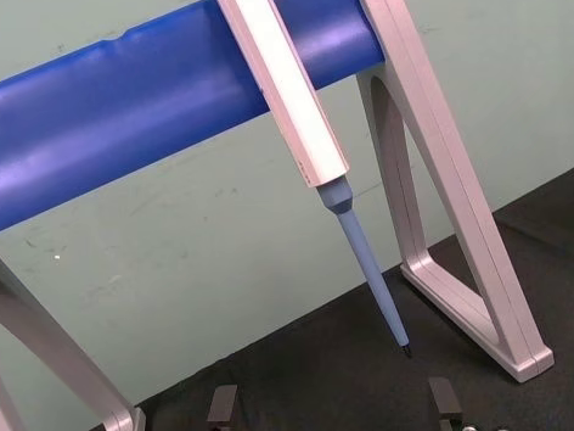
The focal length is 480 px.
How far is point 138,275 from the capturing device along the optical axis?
685mm

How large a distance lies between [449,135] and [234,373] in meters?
0.261

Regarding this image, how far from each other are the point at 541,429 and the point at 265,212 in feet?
1.651

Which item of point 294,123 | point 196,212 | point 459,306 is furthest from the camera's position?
point 196,212

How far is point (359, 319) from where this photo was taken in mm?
388

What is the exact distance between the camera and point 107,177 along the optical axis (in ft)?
0.876

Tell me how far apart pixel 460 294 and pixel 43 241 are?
538mm

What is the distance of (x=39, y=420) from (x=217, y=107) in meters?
0.655

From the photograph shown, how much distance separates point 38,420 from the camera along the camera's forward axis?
2.347 ft

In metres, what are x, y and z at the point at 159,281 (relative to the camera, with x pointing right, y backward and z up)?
(-0.179, -0.695, -0.094)

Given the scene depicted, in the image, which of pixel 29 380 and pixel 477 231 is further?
pixel 29 380

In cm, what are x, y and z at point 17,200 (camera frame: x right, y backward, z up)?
(-14.2, -26.3, 0.8)

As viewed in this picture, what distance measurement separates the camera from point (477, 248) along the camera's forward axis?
255 mm

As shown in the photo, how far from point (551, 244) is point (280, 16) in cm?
26.6

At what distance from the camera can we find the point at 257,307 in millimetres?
734

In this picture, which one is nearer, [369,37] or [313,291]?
[369,37]

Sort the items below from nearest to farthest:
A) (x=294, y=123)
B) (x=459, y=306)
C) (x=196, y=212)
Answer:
1. (x=294, y=123)
2. (x=459, y=306)
3. (x=196, y=212)

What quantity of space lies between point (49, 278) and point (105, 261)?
0.076 metres

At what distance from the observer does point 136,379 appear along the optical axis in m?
0.726

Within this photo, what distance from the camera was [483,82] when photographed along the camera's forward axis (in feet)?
2.384

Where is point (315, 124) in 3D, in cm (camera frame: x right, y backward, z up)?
(1.4, -23.0, 4.3)

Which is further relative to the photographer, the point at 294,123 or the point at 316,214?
the point at 316,214

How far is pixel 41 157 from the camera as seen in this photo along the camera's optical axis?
0.262 metres
